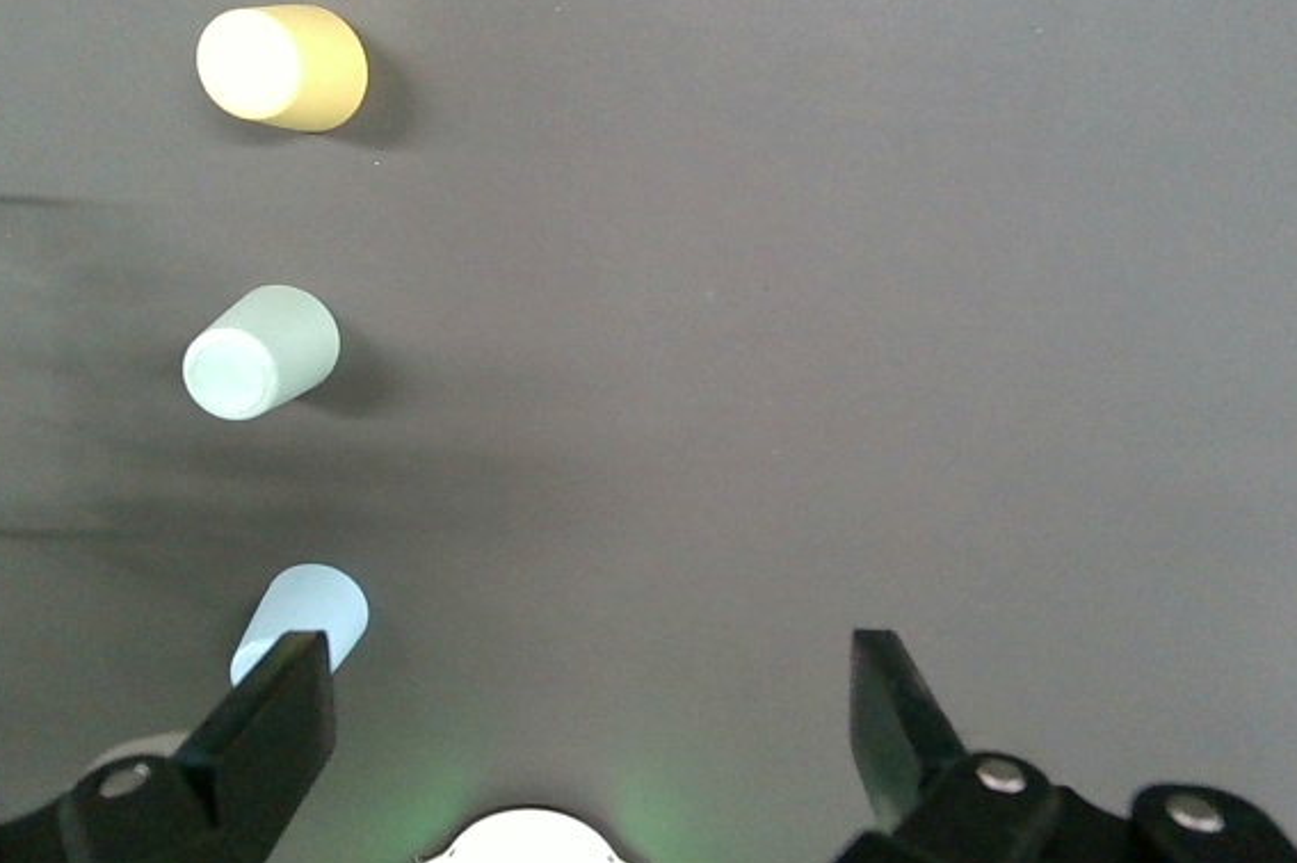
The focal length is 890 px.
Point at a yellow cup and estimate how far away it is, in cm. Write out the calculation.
Pixel: (277, 62)
Opposite edges: (282, 5), (282, 126)
Apparent span = 126 - 5 = 121 px
Real span: about 6.5 cm
Distance = focal length * real span / apparent span = 890 * 6.5 / 121 = 47.8 cm
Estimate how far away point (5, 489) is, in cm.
62.4
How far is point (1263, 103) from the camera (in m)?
0.556
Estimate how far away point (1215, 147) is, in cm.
56.3
